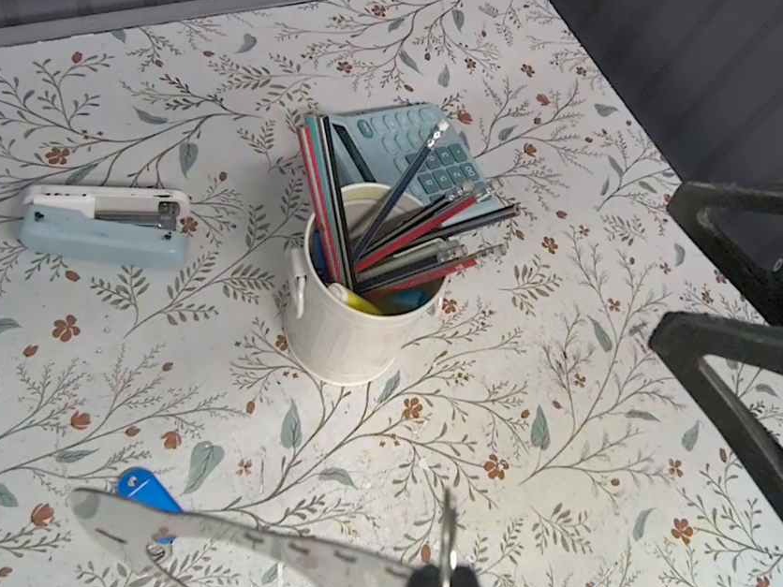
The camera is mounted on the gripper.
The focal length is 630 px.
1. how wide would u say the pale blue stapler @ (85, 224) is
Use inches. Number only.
2
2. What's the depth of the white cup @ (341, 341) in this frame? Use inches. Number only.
16
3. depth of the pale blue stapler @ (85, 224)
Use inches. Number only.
17
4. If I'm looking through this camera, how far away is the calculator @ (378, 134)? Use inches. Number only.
22
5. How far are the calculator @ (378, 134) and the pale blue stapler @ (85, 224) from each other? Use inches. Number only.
9
